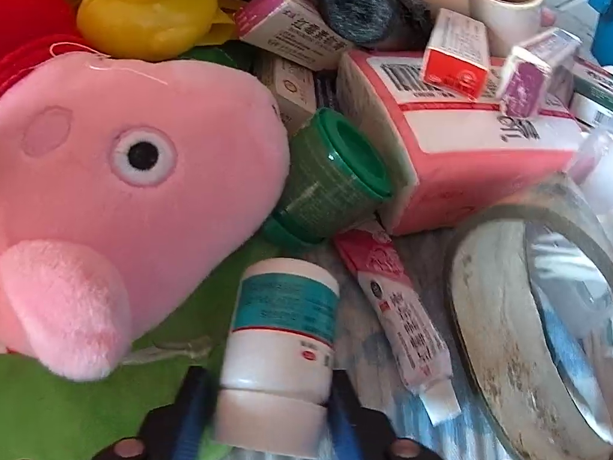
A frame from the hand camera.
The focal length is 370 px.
What is the longest measurement of the white cylinder located at (276,372)? roughly 2.3 inches
Give me the width of the white cylinder located at (276,372), please. roughly 1.3 inches
How far does the camera sit from the white cylinder located at (276,372)? roughly 3.9 inches
